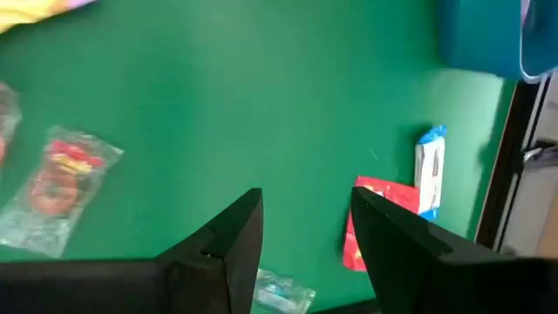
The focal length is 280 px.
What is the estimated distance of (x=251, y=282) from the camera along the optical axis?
8.5 centimetres

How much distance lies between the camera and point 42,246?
171 millimetres

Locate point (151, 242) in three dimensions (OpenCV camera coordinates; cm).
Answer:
(-8.9, 6.1, 19.9)

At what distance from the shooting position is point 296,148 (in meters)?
0.219

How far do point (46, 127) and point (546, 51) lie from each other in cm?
37.0

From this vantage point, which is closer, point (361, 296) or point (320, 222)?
point (320, 222)

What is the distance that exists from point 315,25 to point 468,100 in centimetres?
17.6

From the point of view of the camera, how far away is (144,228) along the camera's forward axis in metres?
0.194

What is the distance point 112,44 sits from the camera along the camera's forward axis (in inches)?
6.38

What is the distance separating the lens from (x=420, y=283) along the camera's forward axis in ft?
0.203

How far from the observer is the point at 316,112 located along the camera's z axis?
0.217 m

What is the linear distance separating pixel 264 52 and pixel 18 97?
14.4 centimetres

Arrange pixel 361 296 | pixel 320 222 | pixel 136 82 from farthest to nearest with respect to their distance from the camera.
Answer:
pixel 361 296 > pixel 320 222 > pixel 136 82

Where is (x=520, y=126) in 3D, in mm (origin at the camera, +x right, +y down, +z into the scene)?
(247, -31, 283)

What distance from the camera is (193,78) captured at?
181mm

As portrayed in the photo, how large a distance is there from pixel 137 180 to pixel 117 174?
0.012 meters

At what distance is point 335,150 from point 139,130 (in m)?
0.145

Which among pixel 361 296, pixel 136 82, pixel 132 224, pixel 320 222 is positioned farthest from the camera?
pixel 361 296

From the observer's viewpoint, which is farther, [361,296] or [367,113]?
[361,296]

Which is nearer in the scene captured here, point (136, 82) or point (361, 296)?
point (136, 82)

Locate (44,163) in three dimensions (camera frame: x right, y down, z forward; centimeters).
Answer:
(-13.6, 0.4, 16.3)

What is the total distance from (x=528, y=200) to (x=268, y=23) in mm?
349

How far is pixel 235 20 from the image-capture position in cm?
18.1
